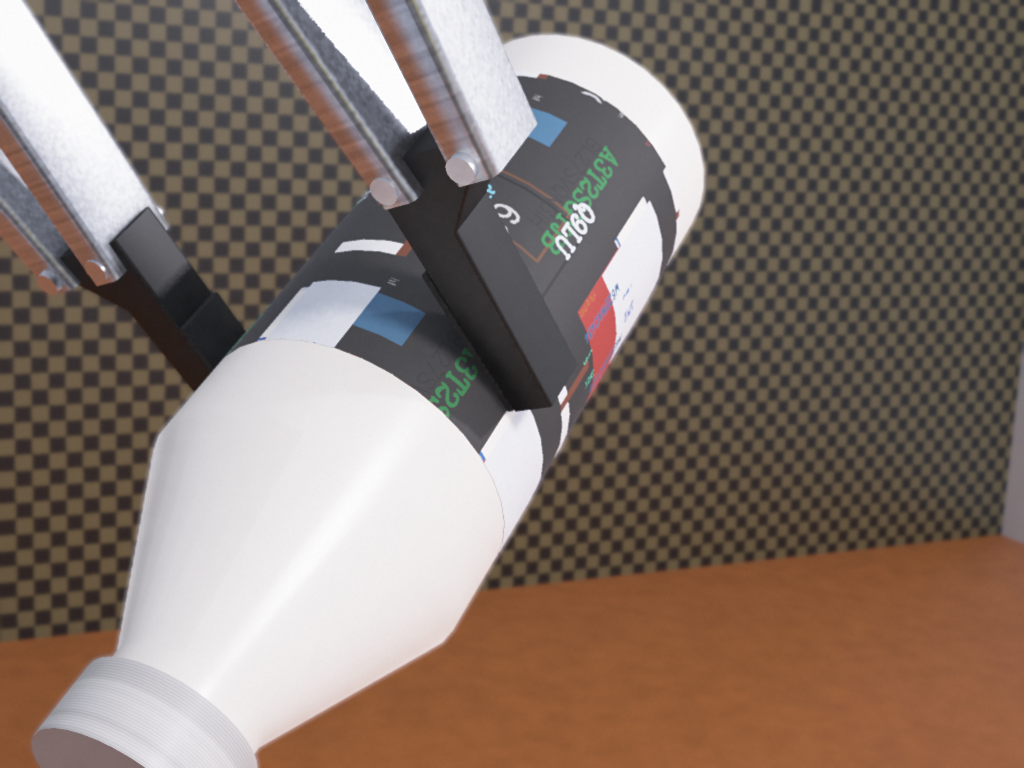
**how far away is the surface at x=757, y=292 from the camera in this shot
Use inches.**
138.9 in

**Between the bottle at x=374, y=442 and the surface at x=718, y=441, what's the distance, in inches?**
133.3 in

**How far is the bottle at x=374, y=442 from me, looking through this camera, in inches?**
8.7 in

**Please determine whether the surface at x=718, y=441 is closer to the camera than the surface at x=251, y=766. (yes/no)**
no

